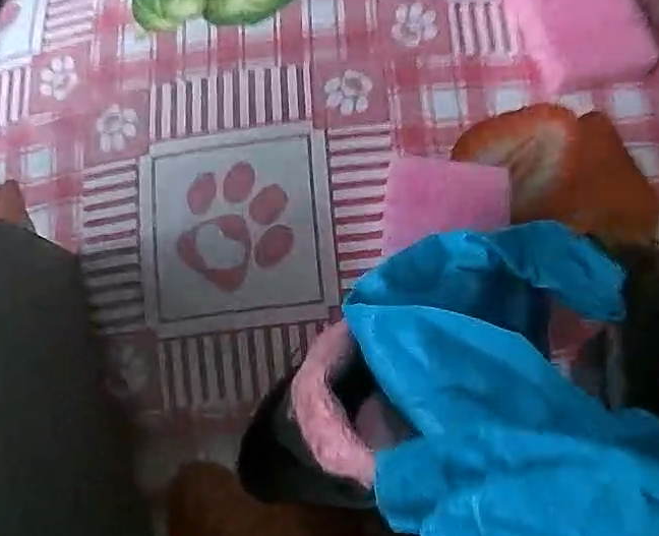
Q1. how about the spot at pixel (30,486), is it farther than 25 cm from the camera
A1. No.

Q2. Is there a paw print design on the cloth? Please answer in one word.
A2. Yes

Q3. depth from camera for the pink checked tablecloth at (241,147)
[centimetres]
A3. 23.7 cm.

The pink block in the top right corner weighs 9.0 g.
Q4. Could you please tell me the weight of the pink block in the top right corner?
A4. The pink block in the top right corner weighs 9.0 g.

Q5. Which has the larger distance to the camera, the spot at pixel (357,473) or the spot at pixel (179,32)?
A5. The spot at pixel (179,32).

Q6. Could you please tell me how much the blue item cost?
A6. Sorry, the photo can't show that.

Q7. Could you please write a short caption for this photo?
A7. A crumpled blue item and pink blocks rest on a checked cloth decorated with paw prints.

